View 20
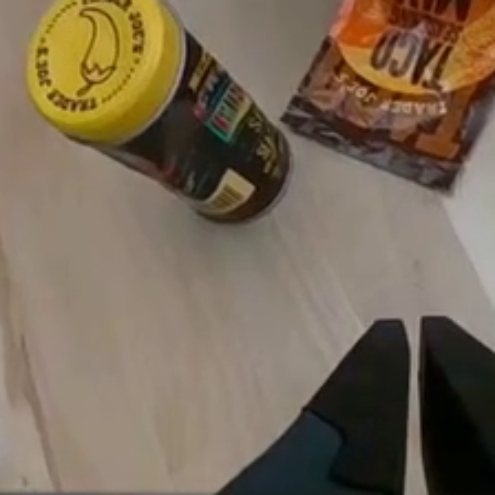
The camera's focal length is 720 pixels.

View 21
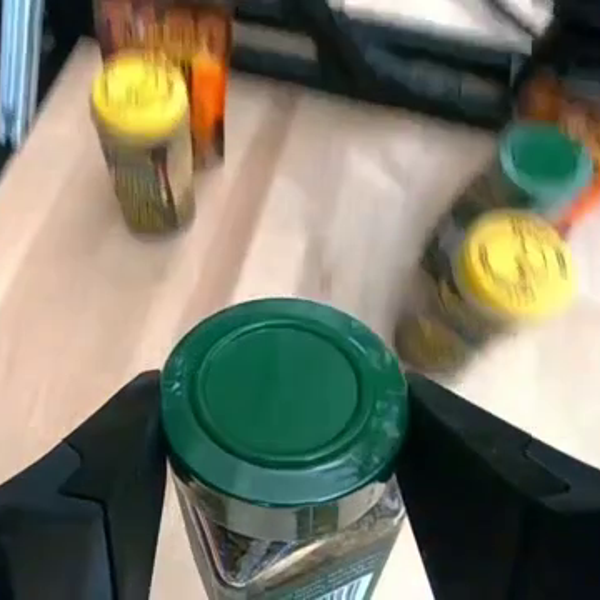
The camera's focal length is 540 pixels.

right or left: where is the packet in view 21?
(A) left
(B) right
(A) left
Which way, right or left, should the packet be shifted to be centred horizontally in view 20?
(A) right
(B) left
(B) left
